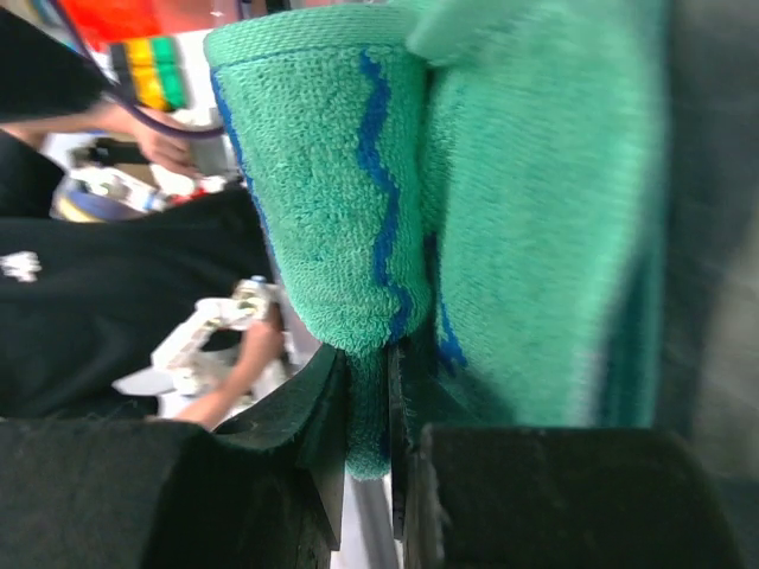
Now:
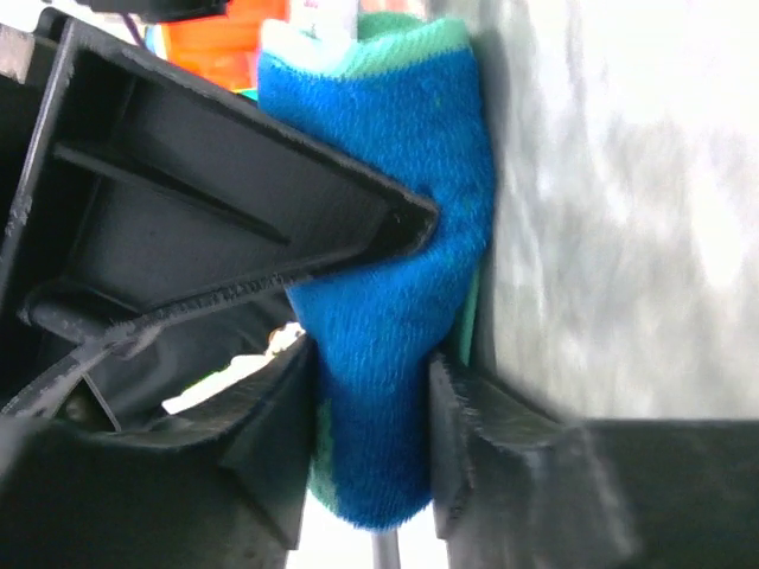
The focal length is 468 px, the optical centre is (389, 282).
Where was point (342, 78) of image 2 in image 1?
moved
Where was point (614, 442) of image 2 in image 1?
on the gripper
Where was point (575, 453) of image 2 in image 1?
on the gripper
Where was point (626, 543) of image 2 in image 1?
on the gripper
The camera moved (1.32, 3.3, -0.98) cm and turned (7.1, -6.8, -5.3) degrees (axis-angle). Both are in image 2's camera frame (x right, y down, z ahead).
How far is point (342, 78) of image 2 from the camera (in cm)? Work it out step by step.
In image 1: it moved, so can't triangulate
Depth by eye: about 10.0 cm
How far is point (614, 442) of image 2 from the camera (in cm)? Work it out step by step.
In image 1: it moves with the camera, so can't triangulate
Depth by eye: about 3.6 cm
